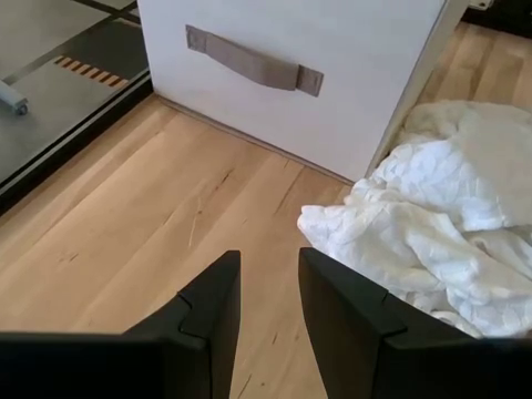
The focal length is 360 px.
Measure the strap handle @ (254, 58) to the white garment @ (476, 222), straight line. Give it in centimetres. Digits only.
22.6

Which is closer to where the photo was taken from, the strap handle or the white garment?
white garment

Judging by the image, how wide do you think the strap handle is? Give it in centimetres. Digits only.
2.6

